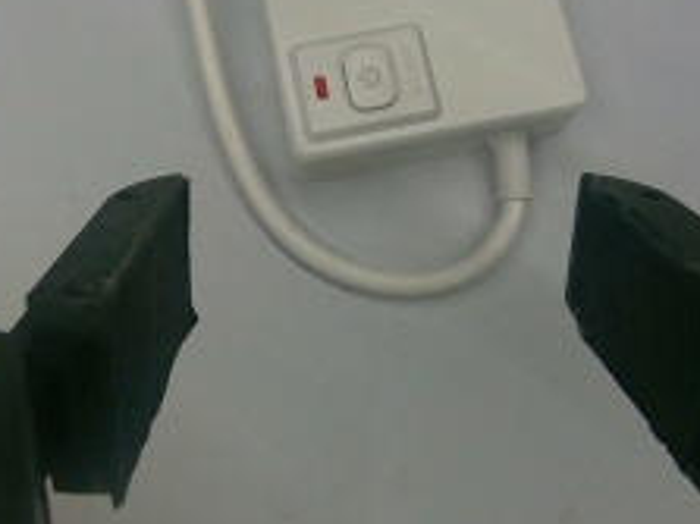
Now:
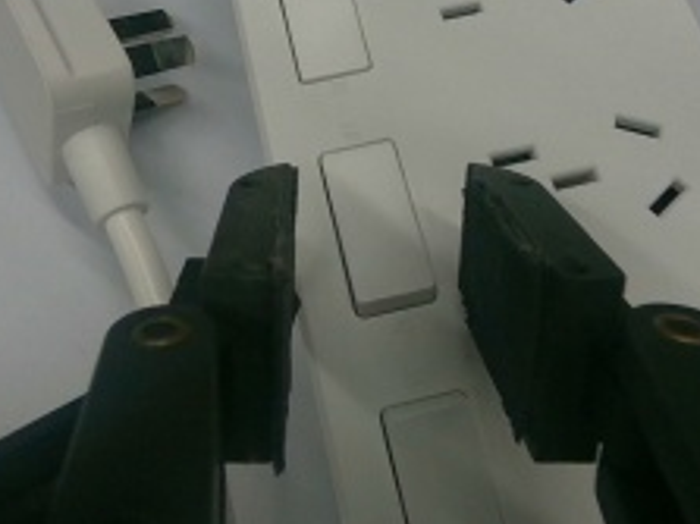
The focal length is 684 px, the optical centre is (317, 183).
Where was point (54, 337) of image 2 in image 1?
out of view
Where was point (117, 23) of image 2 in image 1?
out of view
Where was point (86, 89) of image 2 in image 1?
out of view
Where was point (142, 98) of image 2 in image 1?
out of view
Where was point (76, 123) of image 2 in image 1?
out of view
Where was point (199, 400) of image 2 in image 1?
on the gripper
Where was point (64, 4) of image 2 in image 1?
out of view
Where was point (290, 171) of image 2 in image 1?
on the gripper
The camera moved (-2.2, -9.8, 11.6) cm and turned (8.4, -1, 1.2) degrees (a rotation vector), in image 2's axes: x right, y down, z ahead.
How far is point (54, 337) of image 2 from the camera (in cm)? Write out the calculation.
Match in image 1: out of view, so can't triangulate
Estimated depth ≈ 13.4 cm
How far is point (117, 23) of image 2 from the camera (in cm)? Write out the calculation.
Match in image 1: out of view, so can't triangulate
Estimated depth ≈ 14.3 cm
